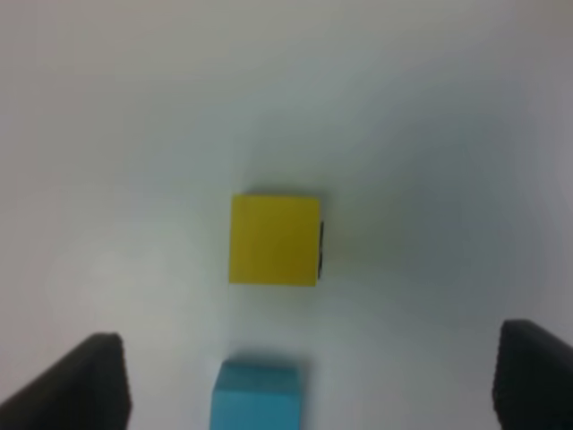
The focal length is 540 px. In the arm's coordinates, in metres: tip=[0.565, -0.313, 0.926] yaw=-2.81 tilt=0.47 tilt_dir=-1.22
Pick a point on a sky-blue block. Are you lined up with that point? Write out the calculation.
Sky-blue block: at (255, 398)
Where the gripper would land: (286, 295)
Error right in the image ≈ -0.015 m
Error up in the image ≈ -0.043 m
Image right, in the arm's axes = (cos(yaw), sin(yaw)) = (cos(-2.81), sin(-2.81)) = (-0.946, -0.326)
Image up, in the arm's axes = (-sin(yaw), cos(yaw)) = (0.326, -0.946)
Move = error right × image right + error up × image up = -0.015 × (-0.946, -0.326) + (-0.043) × (0.326, -0.946) = (0.000, 0.046) m
Target = tip + move = (0.565, -0.313) + (0.000, 0.046) = (0.565, -0.267) m
Length of the move = √(0.000² + 0.046²) = 0.046 m
Lined up (within 0.02 m)? 0.046 ≥ 0.02, so no
